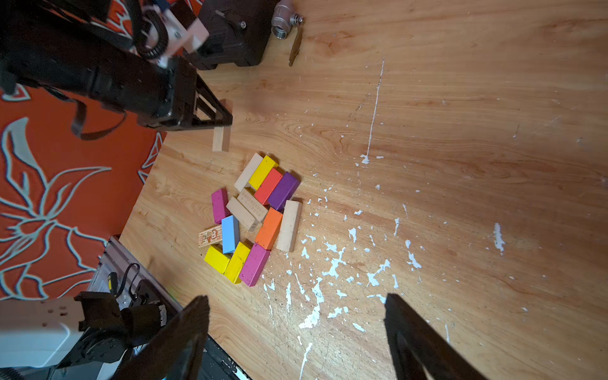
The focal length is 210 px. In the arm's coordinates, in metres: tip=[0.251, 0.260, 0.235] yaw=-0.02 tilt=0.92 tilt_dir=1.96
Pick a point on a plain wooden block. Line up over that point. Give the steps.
Plain wooden block: at (290, 222)
Going straight down, the gripper lands at: (375, 284)
Offset right in the picture ≈ -0.119 m
Offset up in the picture ≈ 0.082 m
Picture right, in the arm's axes = (cos(yaw), sin(yaw)) = (cos(-0.02), sin(-0.02)) = (1.000, -0.020)
Picture up, in the arm's axes = (-sin(yaw), cos(yaw)) = (0.020, 1.000)
Move = offset right * picture right + offset up * picture up = -0.119 * (1.000, -0.020) + 0.082 * (0.020, 1.000) = (-0.117, 0.084) m
Goal = tip + move = (0.251, 0.260) + (-0.117, 0.084) = (0.134, 0.344) m
Distance to move = sqrt((-0.117)^2 + 0.084^2) = 0.144 m
Lined up before the move (within 0.02 m)? 0.144 >= 0.02, so no
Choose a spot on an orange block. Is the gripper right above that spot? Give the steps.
Orange block: at (269, 231)
Going straight down, the gripper lands at: (375, 284)
Offset right in the picture ≈ -0.158 m
Offset up in the picture ≈ 0.071 m
Picture right, in the arm's axes = (cos(yaw), sin(yaw)) = (cos(-0.02), sin(-0.02)) = (1.000, -0.020)
Picture up, in the arm's axes = (-sin(yaw), cos(yaw)) = (0.020, 1.000)
Move = offset right * picture right + offset up * picture up = -0.158 * (1.000, -0.020) + 0.071 * (0.020, 1.000) = (-0.157, 0.074) m
Goal = tip + move = (0.251, 0.260) + (-0.157, 0.074) = (0.094, 0.334) m
Distance to move = sqrt((-0.157)^2 + 0.074^2) = 0.174 m
Lined up (within 0.02 m)? 0.174 >= 0.02, so no
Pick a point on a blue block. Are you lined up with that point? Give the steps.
Blue block: at (231, 238)
Going straight down, the gripper lands at: (375, 284)
Offset right in the picture ≈ -0.239 m
Offset up in the picture ≈ 0.064 m
Picture right, in the arm's axes = (cos(yaw), sin(yaw)) = (cos(-0.02), sin(-0.02)) = (1.000, -0.020)
Picture up, in the arm's axes = (-sin(yaw), cos(yaw)) = (0.020, 1.000)
Move = offset right * picture right + offset up * picture up = -0.239 * (1.000, -0.020) + 0.064 * (0.020, 1.000) = (-0.238, 0.069) m
Goal = tip + move = (0.251, 0.260) + (-0.238, 0.069) = (0.013, 0.329) m
Distance to move = sqrt((-0.238)^2 + 0.069^2) = 0.248 m
Lined up (within 0.02 m)? 0.248 >= 0.02, so no
